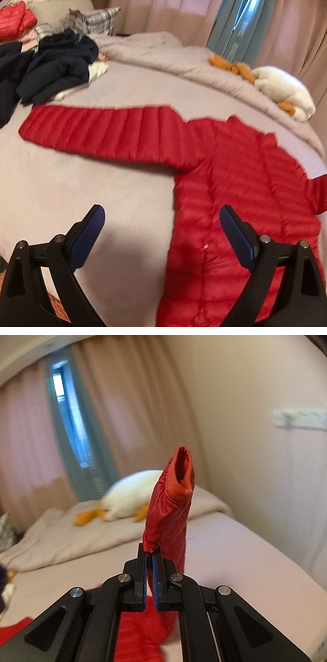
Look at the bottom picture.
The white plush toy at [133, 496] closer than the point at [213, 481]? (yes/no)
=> yes
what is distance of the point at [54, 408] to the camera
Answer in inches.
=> It's 38in away.
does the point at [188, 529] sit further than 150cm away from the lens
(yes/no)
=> no
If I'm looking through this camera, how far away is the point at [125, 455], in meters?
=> Depth: 1.32m.
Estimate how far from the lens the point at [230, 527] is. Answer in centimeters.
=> The point at [230, 527] sits about 66cm away.
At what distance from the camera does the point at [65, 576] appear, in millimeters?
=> Roughly 580mm.
